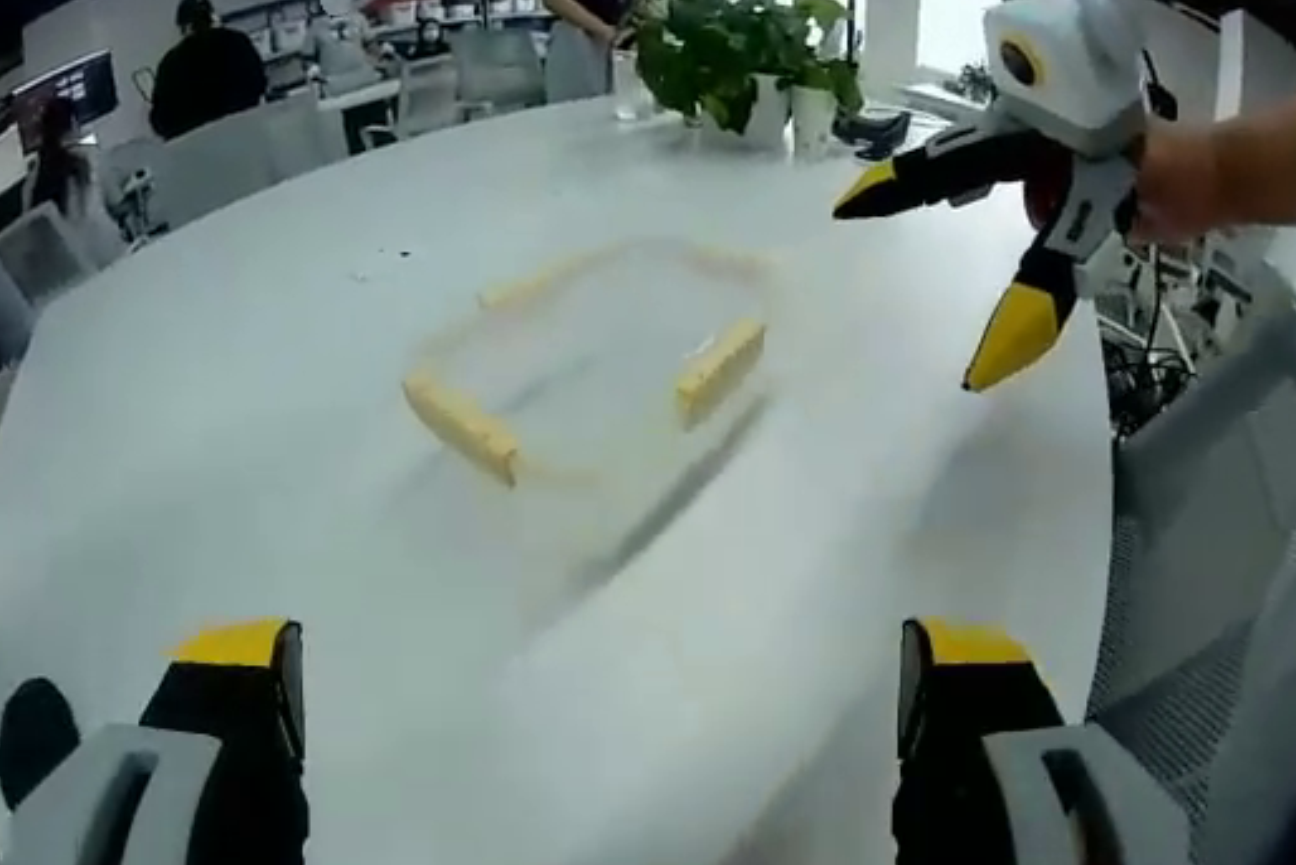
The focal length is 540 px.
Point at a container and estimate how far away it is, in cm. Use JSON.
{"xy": [601, 387], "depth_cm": 30.7}
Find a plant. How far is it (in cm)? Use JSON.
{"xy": [707, 44], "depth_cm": 66.8}
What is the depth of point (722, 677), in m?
0.172
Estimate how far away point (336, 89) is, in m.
3.404
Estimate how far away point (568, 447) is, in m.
0.269
